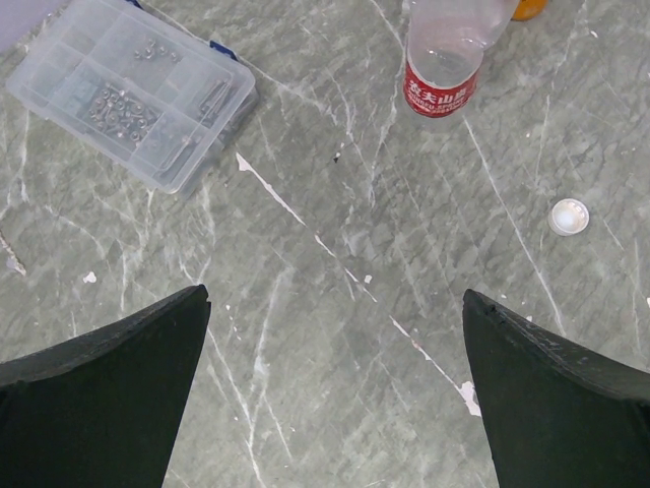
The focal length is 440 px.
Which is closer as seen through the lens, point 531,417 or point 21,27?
point 531,417

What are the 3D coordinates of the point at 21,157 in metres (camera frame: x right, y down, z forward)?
(-0.306, -0.088, 0.460)

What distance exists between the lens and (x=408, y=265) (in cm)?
38.8

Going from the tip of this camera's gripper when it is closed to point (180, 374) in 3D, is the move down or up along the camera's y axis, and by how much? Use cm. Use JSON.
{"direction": "down", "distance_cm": 1.9}

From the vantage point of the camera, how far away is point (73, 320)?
0.415m

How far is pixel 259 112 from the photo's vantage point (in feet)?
1.440

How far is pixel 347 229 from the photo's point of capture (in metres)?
0.402

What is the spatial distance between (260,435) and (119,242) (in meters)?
0.222

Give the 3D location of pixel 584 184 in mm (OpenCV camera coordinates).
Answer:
(237, -54, 384)

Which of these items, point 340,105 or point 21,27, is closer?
point 340,105

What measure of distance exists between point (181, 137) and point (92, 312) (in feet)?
0.591

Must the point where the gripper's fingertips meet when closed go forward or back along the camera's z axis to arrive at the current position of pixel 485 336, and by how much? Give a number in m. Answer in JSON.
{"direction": "back", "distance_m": 0.029}

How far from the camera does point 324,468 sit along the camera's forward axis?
36.1 centimetres

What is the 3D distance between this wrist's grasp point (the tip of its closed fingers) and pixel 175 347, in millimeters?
52

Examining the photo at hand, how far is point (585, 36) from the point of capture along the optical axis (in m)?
0.415

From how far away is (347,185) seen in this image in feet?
1.349

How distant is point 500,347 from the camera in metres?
0.107

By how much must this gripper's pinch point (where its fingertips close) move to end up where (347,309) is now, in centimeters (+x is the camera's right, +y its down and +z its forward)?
(1.7, 3.9, 23.7)

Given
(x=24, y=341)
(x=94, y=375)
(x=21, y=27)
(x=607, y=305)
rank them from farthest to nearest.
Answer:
(x=21, y=27), (x=24, y=341), (x=607, y=305), (x=94, y=375)

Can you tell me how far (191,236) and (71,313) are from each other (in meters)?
0.130

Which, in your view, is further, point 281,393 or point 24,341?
point 24,341

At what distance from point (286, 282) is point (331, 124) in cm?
15.8

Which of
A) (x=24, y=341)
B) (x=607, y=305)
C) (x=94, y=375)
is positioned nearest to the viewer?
(x=94, y=375)

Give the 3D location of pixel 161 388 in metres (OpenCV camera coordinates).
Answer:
(-0.043, 0.038, 0.117)

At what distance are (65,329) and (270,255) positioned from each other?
0.658 feet

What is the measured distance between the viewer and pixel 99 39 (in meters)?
0.432

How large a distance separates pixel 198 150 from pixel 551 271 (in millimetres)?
328
